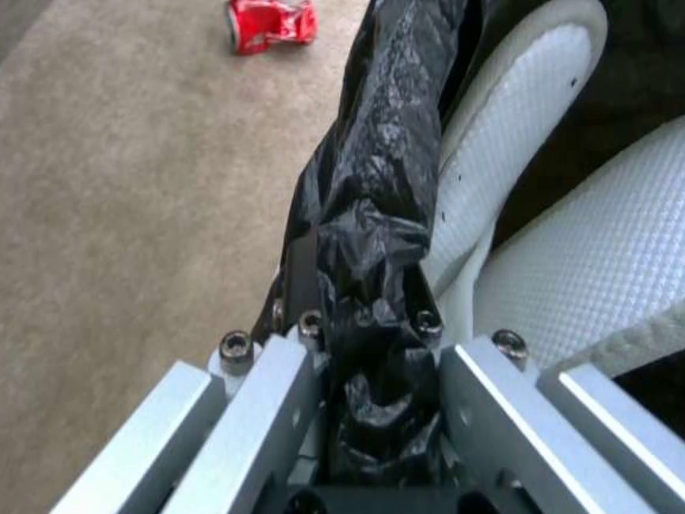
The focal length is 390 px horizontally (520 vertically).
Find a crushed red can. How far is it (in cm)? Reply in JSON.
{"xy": [260, 18], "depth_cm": 54.8}
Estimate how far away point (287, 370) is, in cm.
8.4
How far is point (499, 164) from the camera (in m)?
0.16
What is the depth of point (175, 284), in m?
0.43
